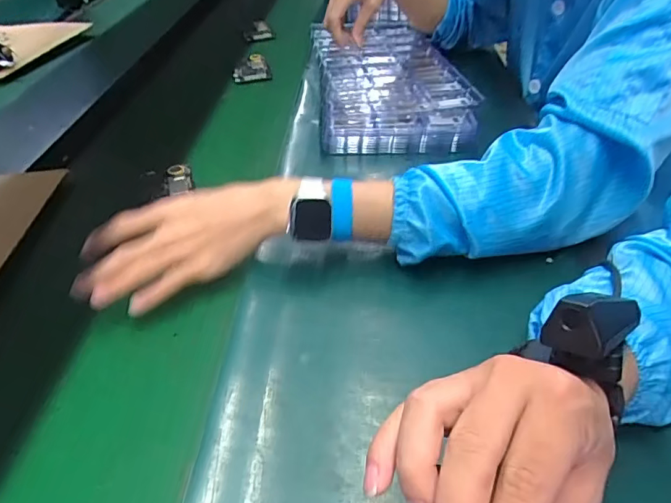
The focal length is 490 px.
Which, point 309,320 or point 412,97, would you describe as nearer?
point 309,320

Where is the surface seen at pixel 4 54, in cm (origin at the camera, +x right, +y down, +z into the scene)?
(-64.8, -38.5, 95.5)

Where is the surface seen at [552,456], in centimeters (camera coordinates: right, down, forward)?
(9.0, 8.5, 20.2)

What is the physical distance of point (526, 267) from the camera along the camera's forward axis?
490 mm

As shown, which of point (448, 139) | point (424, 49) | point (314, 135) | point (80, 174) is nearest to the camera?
point (448, 139)

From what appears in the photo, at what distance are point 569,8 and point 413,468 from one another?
634 millimetres

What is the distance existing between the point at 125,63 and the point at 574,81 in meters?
1.24

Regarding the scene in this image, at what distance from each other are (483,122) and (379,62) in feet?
0.80

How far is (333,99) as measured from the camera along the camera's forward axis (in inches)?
28.03

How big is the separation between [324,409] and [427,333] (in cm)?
11.6

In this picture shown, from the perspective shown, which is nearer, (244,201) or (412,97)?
(244,201)

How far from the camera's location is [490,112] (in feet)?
2.21

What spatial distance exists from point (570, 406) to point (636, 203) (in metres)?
0.34

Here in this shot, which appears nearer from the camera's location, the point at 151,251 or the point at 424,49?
the point at 151,251

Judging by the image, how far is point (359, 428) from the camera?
35.9 cm

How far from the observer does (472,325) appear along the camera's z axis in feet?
1.43

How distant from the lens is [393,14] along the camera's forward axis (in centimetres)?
96.6

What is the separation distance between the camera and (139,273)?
425 mm

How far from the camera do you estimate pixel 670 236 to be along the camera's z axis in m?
0.40

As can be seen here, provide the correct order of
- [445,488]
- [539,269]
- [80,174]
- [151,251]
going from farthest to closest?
[80,174] → [539,269] → [151,251] → [445,488]

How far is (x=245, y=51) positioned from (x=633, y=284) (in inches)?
37.03

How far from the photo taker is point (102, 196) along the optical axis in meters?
1.14

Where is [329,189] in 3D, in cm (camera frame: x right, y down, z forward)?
(-0.6, -5.7, 44.6)
